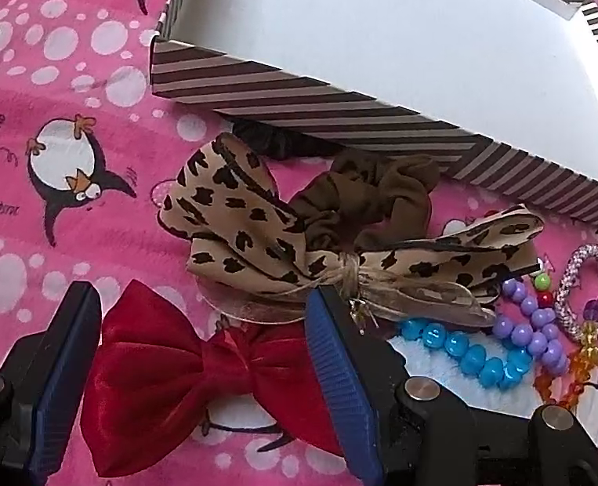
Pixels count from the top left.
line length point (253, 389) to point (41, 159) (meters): 0.13
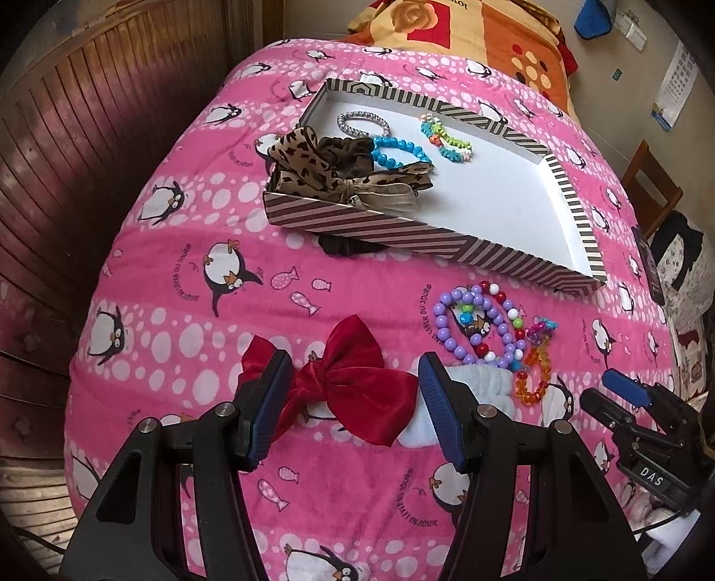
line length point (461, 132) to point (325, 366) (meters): 0.34
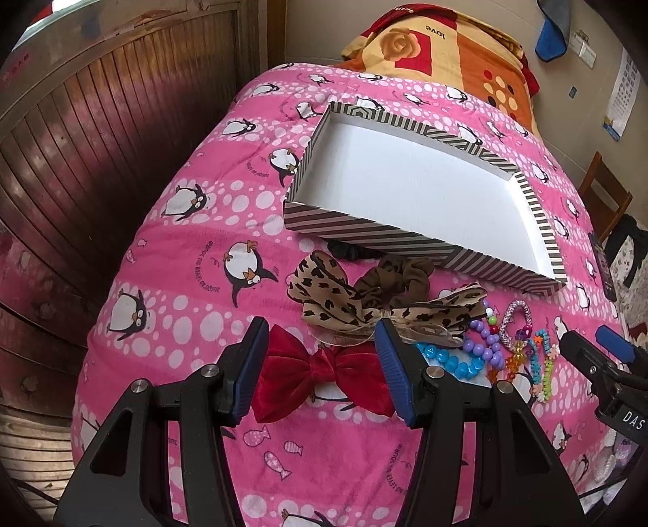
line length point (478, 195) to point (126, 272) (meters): 0.44
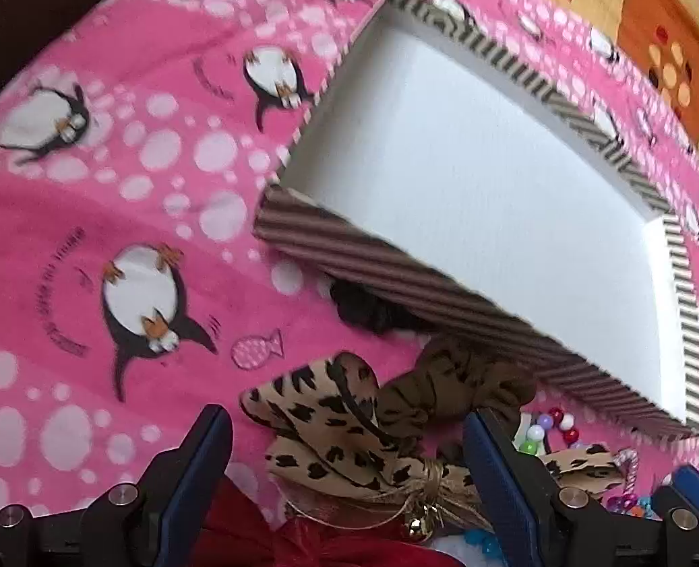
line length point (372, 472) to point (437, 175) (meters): 0.16
